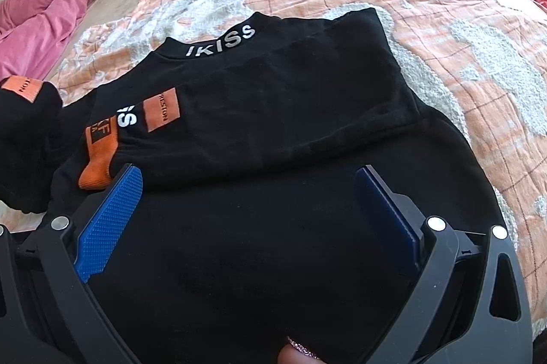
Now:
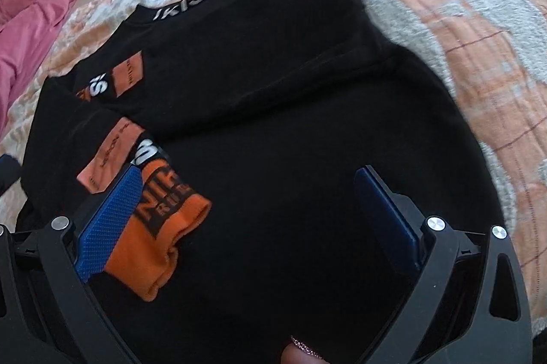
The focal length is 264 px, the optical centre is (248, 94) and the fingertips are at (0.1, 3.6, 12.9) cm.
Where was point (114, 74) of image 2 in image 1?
[145, 108]
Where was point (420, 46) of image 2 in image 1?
[445, 107]
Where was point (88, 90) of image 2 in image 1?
[115, 120]
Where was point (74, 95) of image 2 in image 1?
[96, 123]
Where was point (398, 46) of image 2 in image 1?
[428, 107]
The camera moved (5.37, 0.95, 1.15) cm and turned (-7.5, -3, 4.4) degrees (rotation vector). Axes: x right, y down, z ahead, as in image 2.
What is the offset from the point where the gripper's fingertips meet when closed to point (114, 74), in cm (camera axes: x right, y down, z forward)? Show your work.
Same point in image 1: (145, 108)
Lens distortion: too large to triangulate
Depth by eye: about 27.5 cm
Right of the camera: about -15.4 cm
Down from the camera: about -2.3 cm
Offset = (right, down, depth) - fingertips = (-15.4, -2.3, 27.5) - (0.1, 3.6, 12.9) = (-15.5, -5.9, 14.6) cm
Between the fingers? no
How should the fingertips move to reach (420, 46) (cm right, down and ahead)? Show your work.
Same point in image 1: (445, 107)
Lens distortion: too large to triangulate
Depth by eye: about 15.8 cm
Right of the camera: about 12.4 cm
Down from the camera: about -3.5 cm
Offset = (right, down, depth) - fingertips = (12.4, -3.5, 15.8) - (0.1, 3.6, 12.9) = (12.3, -7.1, 2.9) cm
Between the fingers? no
